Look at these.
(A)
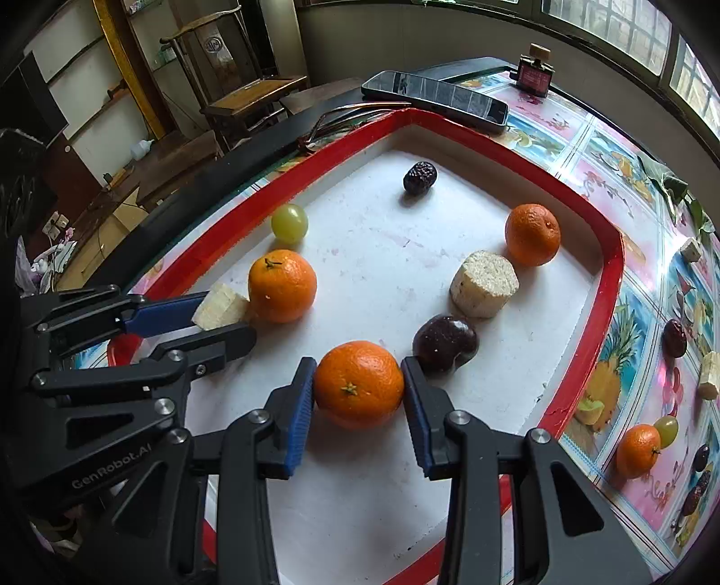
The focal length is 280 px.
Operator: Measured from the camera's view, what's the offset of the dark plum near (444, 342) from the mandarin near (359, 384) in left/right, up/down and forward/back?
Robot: right by 0.036 metres, up by 0.012 metres and forward by 0.015 metres
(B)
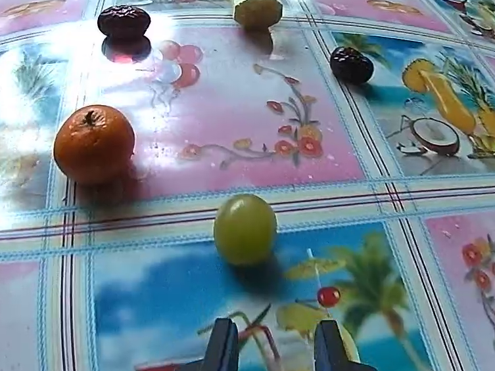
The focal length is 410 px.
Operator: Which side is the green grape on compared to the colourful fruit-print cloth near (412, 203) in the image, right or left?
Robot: left
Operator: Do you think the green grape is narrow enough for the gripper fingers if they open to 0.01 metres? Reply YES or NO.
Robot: NO
